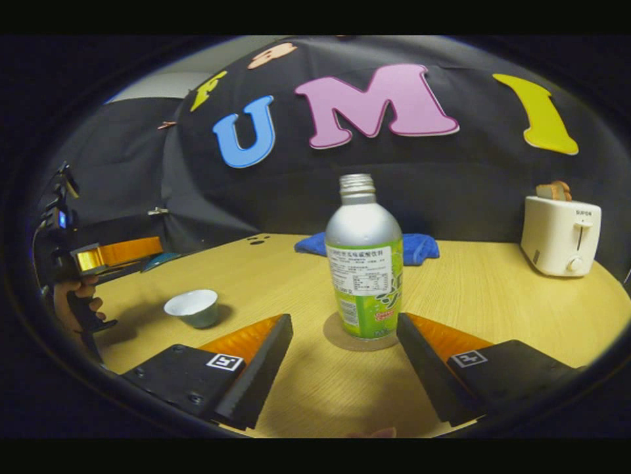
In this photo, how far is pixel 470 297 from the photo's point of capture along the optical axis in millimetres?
193

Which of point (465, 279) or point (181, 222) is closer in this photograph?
point (465, 279)

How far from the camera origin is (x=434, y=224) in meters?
0.426

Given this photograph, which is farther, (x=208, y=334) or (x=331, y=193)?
(x=331, y=193)

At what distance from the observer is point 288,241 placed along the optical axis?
1.989 ft

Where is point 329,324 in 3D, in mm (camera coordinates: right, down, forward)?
(14, 114, 209)

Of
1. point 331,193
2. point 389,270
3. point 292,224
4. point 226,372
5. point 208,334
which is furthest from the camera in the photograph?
point 292,224

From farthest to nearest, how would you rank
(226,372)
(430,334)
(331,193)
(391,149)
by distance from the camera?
(331,193)
(391,149)
(430,334)
(226,372)

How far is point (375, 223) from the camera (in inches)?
5.67

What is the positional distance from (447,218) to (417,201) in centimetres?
9.1

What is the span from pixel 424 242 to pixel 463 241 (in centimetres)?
13.2

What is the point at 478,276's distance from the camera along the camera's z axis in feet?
0.755

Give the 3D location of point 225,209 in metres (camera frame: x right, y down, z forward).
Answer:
(-0.381, -0.136, 0.766)

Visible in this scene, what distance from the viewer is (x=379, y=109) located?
0.331 meters

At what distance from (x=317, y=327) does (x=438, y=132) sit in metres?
0.464

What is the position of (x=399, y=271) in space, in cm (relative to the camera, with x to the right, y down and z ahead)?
(7.0, 3.2, 15.4)

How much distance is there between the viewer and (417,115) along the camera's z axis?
0.298 m

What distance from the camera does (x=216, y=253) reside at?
0.618 metres

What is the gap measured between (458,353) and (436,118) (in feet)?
1.502

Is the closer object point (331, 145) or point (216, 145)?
point (331, 145)

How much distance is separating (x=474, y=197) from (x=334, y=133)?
0.371 m

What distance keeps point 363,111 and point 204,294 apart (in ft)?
1.708

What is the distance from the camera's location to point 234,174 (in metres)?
0.647
